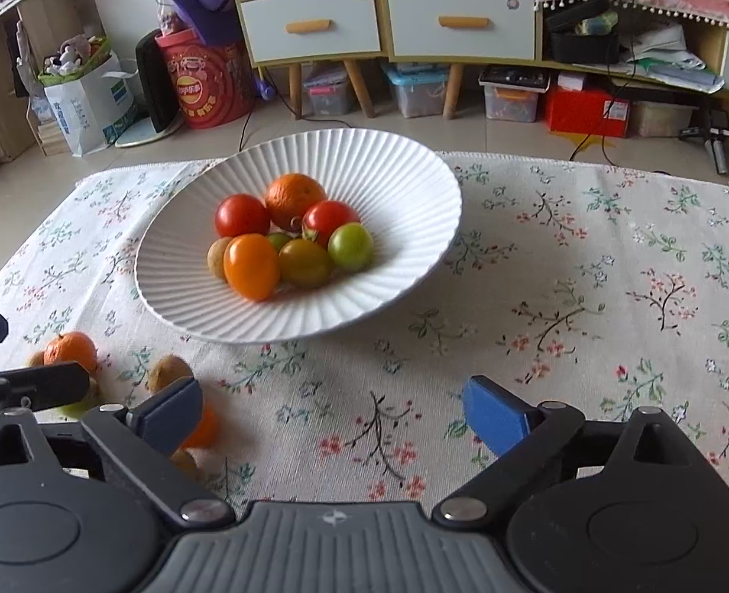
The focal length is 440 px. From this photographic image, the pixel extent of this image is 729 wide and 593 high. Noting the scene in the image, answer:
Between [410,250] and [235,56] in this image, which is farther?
[235,56]

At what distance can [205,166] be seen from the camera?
0.413m

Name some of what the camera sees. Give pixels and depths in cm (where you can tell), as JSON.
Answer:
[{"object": "orange tomato", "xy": [204, 428]}, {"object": "white ribbed plate", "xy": [396, 173], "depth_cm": 29.8}]

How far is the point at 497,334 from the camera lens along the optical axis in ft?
0.787

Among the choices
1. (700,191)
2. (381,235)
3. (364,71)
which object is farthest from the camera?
(364,71)

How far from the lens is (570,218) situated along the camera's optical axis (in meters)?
0.301

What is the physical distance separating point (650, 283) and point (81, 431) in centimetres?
30.4

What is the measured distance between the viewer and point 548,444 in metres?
0.076

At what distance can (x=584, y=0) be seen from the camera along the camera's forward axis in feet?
2.507

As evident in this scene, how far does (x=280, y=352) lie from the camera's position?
0.804ft

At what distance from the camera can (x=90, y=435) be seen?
0.232 feet

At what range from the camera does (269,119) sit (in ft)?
4.114

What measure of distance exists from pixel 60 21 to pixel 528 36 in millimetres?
1673

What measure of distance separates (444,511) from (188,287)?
23.2 centimetres

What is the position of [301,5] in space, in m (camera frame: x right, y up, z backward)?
(-0.147, 0.737, -0.932)

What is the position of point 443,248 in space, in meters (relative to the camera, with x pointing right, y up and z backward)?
(0.040, 0.024, -0.220)

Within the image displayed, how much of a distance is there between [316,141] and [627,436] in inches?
12.46

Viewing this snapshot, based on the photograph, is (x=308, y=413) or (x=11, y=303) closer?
(x=308, y=413)
